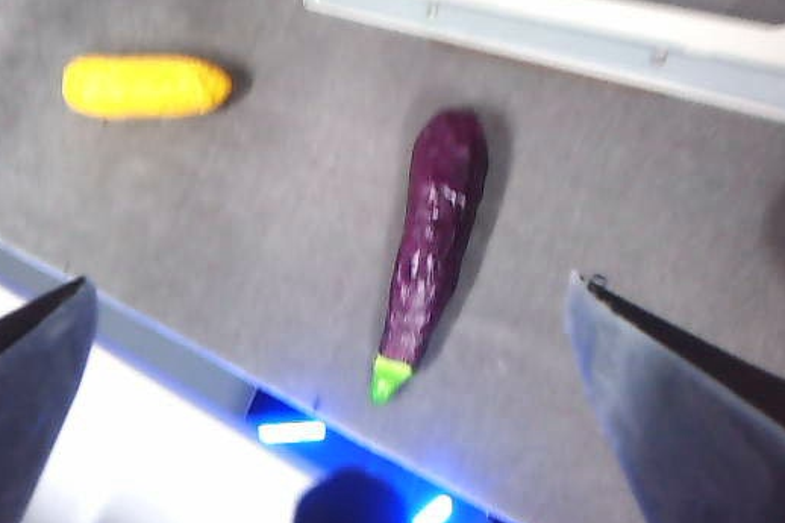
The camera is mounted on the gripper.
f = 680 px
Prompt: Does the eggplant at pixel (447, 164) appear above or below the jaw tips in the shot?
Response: Above

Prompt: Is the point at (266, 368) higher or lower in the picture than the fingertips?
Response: Lower

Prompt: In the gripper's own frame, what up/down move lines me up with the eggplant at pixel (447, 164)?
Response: Down by 6.1 cm

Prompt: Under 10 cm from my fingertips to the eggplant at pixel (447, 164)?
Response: No

